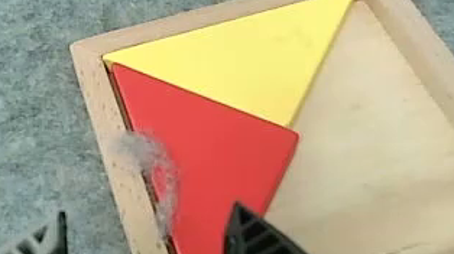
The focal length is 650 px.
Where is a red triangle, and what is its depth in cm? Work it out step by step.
Pixel: (232, 155)
Endpoints: (178, 189), (294, 148)
Apparent size = sqrt((294 - 178)**2 + (189 - 148)**2) = 123 px
Actual size ~ 3.9 cm
Distance = focal length * actual size / apparent size = 650 * 3.9 / 123 = 20.6 cm
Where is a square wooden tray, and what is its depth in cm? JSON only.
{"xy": [411, 191], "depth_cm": 19.9}
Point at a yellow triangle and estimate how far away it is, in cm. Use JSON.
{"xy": [253, 62], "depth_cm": 22.3}
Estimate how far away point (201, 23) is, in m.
0.235
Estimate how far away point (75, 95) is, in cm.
23.3
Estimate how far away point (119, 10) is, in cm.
25.5
